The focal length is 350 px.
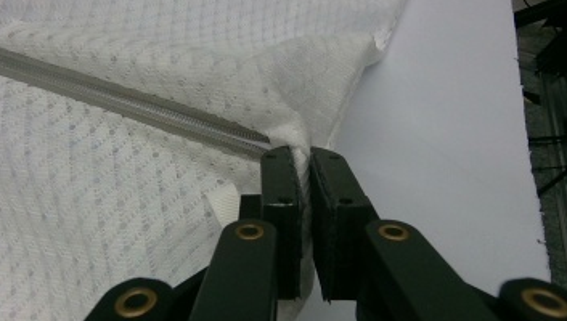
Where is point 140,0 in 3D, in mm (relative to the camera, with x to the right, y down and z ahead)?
(-84, -94, 199)

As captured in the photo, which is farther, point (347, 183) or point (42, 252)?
point (42, 252)

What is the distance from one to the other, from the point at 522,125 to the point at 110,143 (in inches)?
8.05

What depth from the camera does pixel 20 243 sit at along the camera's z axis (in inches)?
5.09

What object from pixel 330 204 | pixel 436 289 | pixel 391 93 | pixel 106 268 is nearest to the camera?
pixel 436 289

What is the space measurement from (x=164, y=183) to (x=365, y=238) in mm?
85

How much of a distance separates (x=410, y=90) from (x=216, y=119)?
0.109 meters

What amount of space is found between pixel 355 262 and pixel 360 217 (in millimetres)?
10

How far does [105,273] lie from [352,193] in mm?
83

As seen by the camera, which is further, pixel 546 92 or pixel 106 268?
pixel 546 92

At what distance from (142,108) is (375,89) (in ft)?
0.391

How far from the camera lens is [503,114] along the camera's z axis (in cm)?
19.1

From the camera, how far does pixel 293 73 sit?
6.10 inches

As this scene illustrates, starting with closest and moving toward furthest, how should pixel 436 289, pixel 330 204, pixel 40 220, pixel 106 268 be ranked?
pixel 436 289
pixel 330 204
pixel 106 268
pixel 40 220

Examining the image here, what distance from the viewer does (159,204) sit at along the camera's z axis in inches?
4.88

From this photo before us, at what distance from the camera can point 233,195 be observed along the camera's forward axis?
0.127 metres

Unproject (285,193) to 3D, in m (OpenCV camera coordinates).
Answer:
(0.000, 0.008, 0.080)

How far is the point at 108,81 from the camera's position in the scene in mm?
162

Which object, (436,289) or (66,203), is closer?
(436,289)

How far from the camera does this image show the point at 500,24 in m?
0.236

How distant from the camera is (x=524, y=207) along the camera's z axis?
0.524ft

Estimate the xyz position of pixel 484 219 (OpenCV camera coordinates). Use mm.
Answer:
(87, 25, 155)

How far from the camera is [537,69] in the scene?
3.957 ft
